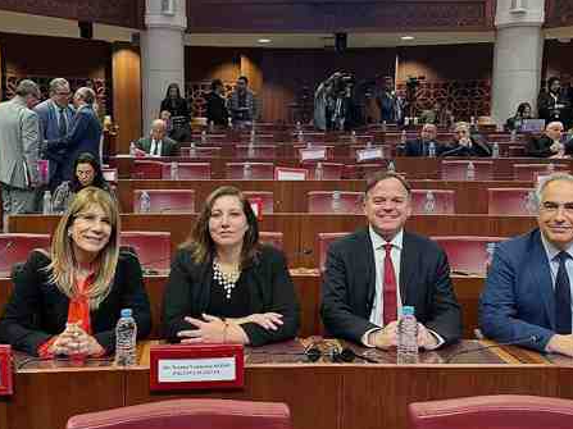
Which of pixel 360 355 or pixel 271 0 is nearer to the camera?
pixel 360 355

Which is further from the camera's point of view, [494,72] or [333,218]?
[494,72]

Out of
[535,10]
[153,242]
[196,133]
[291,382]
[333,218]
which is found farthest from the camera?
[535,10]

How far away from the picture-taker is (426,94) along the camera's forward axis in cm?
1634

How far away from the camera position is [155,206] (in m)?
4.72

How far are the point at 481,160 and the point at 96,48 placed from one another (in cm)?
1081

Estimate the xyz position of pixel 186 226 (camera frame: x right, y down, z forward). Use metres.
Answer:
(-0.68, 0.08, 4.29)

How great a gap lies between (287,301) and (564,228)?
98 cm

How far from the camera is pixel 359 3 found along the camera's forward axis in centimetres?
1266

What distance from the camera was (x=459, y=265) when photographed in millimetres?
3344

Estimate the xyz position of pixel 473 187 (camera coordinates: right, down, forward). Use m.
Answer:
(1.60, -0.23, 5.63)

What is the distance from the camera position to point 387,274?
97.0 inches

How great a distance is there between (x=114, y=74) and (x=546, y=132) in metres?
10.3

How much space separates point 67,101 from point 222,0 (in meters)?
7.75

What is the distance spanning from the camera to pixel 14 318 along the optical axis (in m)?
2.10

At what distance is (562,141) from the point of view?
7.57m

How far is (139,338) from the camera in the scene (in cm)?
222

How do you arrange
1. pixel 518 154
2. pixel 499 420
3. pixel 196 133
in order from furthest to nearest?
1. pixel 196 133
2. pixel 518 154
3. pixel 499 420

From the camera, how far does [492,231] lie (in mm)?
4414

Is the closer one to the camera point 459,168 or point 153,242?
point 153,242

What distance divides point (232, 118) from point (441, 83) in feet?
21.2

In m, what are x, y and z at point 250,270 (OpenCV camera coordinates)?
(-0.14, 0.21, 2.37)

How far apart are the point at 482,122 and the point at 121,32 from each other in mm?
7297
